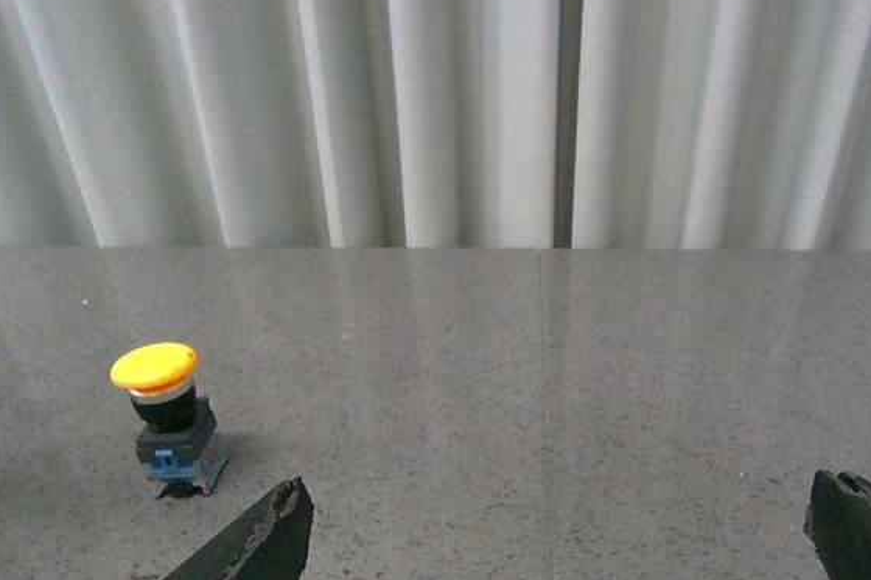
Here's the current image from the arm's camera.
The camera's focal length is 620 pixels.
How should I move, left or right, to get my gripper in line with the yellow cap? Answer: left
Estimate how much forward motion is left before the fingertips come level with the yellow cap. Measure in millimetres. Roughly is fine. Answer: 175 mm
